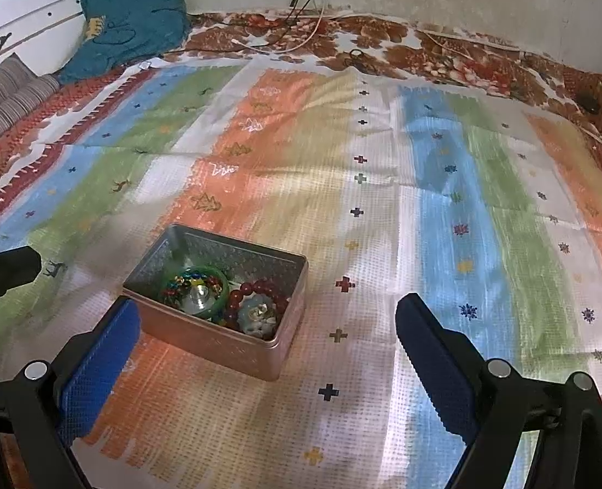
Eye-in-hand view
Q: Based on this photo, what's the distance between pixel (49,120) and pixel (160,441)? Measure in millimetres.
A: 750 millimetres.
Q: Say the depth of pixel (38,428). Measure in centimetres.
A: 4.7 centimetres.
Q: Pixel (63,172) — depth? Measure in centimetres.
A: 45.4 centimetres.
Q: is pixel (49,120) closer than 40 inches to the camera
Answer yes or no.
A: Yes.
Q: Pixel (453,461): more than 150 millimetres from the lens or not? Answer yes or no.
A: Yes.
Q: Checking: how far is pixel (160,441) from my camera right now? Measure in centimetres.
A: 21.7 centimetres.
